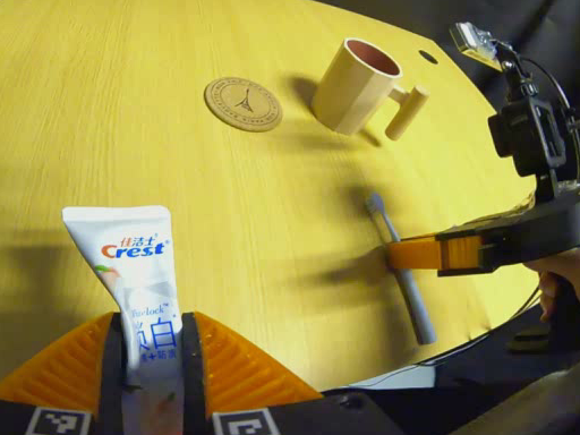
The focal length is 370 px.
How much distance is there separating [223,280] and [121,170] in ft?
0.46

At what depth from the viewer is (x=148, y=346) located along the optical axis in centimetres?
12.1

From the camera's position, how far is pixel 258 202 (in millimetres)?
336

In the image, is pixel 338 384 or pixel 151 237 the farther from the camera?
pixel 338 384

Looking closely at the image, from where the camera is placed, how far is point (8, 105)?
25.8cm

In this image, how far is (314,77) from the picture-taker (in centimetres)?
48.9

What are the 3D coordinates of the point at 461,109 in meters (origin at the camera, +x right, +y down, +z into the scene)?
(0.375, -0.223, 0.672)

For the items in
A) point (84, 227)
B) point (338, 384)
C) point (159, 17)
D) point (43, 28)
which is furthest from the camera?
point (159, 17)

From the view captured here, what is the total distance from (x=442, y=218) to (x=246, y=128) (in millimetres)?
285

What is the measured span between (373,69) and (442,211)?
0.23 metres

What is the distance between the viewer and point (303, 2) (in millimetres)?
648

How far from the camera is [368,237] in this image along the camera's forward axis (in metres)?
0.38

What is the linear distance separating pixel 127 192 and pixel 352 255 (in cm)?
22.1

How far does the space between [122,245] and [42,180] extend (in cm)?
19.3

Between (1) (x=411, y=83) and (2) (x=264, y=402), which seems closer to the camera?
(2) (x=264, y=402)

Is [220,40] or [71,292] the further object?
[220,40]

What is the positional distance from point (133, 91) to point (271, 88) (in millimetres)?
177

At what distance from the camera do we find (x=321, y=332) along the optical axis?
30.0 centimetres

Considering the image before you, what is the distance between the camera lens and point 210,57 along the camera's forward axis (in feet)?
1.38

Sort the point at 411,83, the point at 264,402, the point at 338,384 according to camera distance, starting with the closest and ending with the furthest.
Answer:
the point at 264,402 → the point at 338,384 → the point at 411,83

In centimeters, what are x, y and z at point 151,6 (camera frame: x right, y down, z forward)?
(-18.9, -36.7, 43.7)

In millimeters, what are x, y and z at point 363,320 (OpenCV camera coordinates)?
(73, 106, 324)

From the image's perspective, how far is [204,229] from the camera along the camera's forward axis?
29.7 cm
